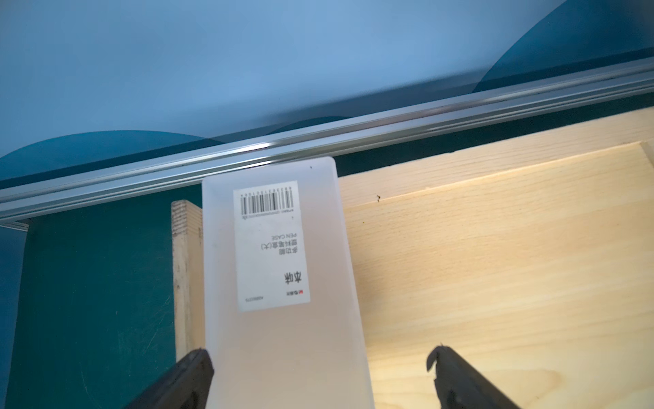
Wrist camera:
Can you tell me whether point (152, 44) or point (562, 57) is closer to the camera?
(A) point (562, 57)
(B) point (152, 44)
(B) point (152, 44)
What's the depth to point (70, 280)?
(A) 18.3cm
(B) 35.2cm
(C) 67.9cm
(B) 35.2cm
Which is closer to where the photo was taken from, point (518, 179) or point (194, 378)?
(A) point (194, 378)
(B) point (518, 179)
(A) point (194, 378)
